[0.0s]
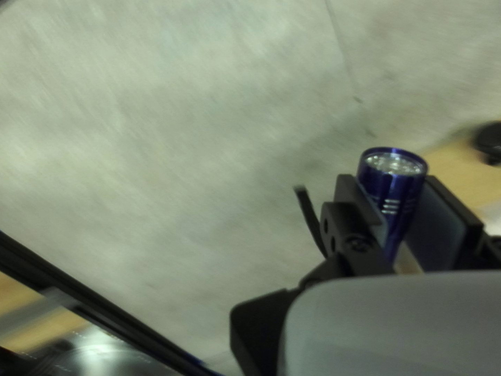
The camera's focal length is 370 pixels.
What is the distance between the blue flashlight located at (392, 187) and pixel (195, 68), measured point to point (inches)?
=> 6 inches
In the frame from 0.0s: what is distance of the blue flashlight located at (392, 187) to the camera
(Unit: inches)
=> 6 inches
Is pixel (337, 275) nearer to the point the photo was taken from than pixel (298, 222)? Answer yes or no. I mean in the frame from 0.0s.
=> yes
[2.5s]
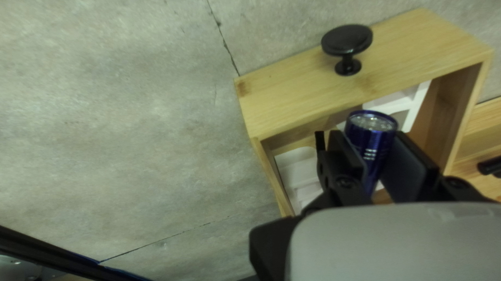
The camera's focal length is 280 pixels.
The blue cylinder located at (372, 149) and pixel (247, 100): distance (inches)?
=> 3 inches
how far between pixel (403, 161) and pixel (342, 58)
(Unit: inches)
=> 4 inches
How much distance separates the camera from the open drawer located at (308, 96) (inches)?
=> 7 inches
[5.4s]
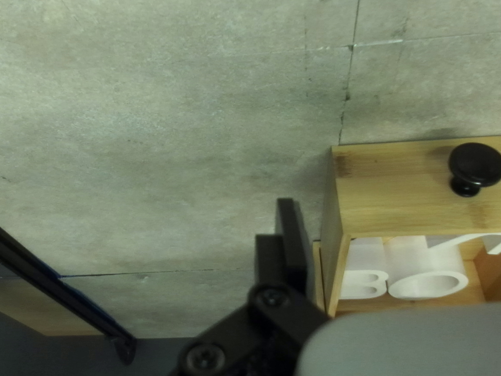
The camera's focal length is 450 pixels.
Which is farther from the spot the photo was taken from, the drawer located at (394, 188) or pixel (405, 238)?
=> pixel (405, 238)
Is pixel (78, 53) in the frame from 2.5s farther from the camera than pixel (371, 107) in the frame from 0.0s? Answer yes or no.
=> no
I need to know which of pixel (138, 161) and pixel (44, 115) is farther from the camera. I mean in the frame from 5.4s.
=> pixel (138, 161)
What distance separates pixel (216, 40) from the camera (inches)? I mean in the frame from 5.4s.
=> 9 inches
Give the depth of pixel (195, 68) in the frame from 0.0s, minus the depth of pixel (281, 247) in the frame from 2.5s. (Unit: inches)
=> 6 inches
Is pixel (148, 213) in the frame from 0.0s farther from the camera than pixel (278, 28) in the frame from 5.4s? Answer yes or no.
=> yes
